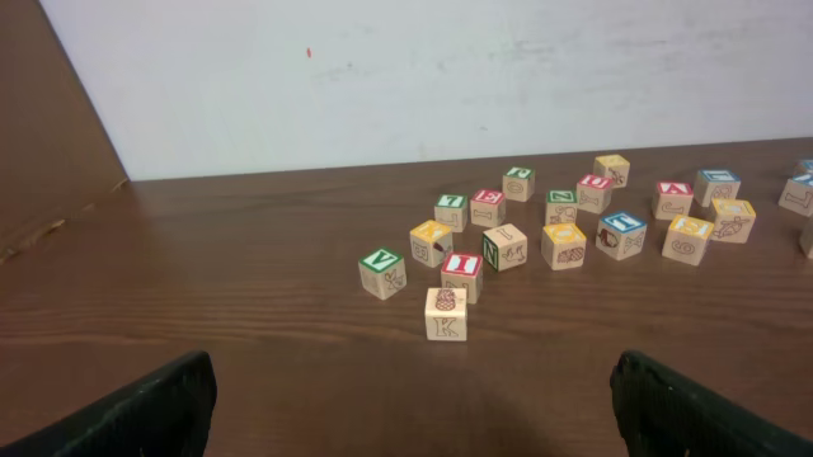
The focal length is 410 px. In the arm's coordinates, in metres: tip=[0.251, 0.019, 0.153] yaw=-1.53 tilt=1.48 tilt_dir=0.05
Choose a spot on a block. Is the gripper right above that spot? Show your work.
Block: at (445, 311)
Where the gripper would land: below the image
Gap right in the image: about 0.015 m
Gap up in the image: about 0.165 m
Image right, in the arm's axes = (cos(yaw), sin(yaw)) = (cos(-1.53), sin(-1.53)) = (0.041, -0.999)
Image up, in the arm's axes = (-sin(yaw), cos(yaw)) = (0.999, 0.041)
Move = gap right * image right + gap up * image up = 0.015 * (0.041, -0.999) + 0.165 * (0.999, 0.041) = (0.165, -0.008) m
New position = tip + move = (0.251, 0.019) + (0.165, -0.008) = (0.416, 0.011) m
Length of the move = sqrt(0.165^2 + (-0.008)^2) = 0.165 m
Lined up (within 0.02 m)? 0.165 >= 0.02, so no
